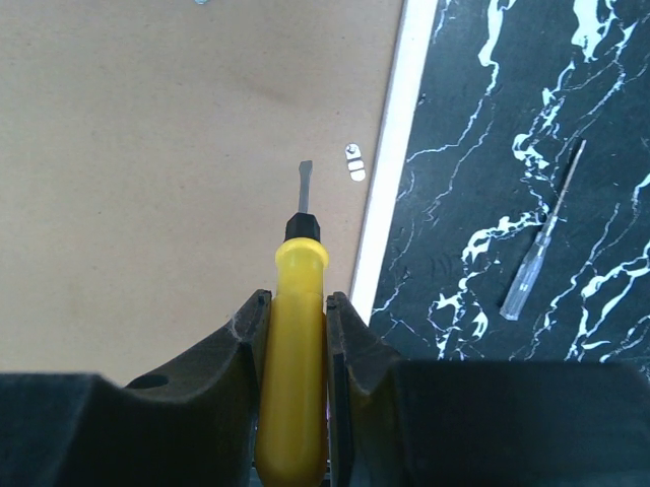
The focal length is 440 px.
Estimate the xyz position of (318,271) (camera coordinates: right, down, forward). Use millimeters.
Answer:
(-2, 9, 143)

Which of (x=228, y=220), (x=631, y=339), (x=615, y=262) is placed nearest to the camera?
(x=228, y=220)

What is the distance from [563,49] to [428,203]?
115 millimetres

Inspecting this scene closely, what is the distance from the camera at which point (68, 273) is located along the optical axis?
28.4 centimetres

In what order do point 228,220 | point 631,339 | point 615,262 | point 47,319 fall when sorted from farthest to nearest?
point 631,339
point 615,262
point 47,319
point 228,220

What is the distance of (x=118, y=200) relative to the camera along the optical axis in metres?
0.26

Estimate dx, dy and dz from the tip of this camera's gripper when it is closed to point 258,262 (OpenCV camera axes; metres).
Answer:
(-0.035, -0.007, 0.141)

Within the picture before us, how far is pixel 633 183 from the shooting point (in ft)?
0.96

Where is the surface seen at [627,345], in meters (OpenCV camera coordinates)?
(0.256, 0.087, 0.371)

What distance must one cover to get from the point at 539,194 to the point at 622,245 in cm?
8.4

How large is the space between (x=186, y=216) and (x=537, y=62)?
225 millimetres

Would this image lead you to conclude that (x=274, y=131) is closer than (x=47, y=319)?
Yes

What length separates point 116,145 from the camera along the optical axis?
0.25m

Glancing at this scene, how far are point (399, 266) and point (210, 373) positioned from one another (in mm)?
247

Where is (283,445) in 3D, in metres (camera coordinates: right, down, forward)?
(-0.009, 0.046, 0.099)

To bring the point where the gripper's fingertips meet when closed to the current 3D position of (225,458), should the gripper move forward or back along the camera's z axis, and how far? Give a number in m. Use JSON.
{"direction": "back", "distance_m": 0.072}

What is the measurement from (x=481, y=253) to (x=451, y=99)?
11.3 centimetres

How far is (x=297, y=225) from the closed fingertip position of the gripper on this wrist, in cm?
2.9

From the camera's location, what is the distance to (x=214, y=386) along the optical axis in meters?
0.07

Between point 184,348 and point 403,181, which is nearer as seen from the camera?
point 403,181

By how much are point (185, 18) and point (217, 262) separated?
0.14 meters

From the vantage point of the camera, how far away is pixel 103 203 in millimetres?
262

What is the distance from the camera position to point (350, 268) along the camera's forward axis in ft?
0.97

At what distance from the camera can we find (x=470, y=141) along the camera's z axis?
27.1 cm

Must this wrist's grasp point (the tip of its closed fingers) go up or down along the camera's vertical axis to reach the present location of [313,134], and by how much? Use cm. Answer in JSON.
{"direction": "up", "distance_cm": 8.1}

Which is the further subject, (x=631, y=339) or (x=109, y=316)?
(x=631, y=339)

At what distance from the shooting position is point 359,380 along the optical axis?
72 millimetres
